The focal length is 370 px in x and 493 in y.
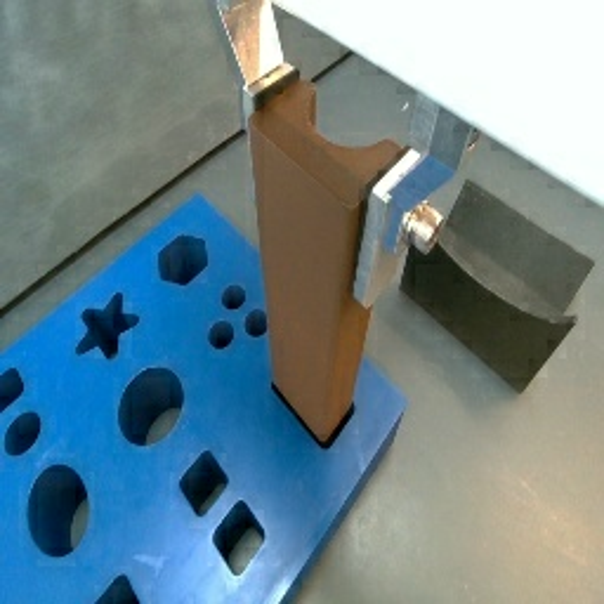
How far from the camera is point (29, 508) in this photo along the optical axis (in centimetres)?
21.6

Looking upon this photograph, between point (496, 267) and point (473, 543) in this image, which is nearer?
point (473, 543)

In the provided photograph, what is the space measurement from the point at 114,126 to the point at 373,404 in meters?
0.338

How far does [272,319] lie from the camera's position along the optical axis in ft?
0.628

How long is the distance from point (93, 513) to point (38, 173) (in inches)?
10.28

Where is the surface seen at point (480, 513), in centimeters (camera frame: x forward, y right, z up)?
(25.5, 12.9, -10.9)

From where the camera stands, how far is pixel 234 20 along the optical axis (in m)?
0.122

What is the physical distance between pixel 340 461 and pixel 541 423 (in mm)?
173

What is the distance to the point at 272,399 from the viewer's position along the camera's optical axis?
243 mm

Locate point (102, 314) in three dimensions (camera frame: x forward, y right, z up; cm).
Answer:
(28.4, -14.8, -0.6)

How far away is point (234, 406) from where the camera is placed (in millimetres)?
241

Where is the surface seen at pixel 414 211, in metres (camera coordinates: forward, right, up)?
(0.111, 0.036, 0.021)

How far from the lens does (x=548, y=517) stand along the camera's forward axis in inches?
9.93

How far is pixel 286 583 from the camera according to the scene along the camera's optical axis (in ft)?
0.637

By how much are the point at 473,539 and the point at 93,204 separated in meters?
0.403

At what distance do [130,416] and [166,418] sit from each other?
3.4 centimetres

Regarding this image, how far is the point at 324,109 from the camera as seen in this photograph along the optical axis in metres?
0.483

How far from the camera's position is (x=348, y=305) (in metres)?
0.144

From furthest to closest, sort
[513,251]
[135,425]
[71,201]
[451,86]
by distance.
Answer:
[71,201] > [513,251] > [135,425] > [451,86]

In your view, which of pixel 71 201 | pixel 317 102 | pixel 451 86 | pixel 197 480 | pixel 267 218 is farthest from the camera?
pixel 317 102

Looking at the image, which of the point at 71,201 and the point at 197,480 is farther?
the point at 71,201

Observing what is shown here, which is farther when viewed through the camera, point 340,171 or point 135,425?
point 135,425

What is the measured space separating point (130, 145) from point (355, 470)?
34.1cm
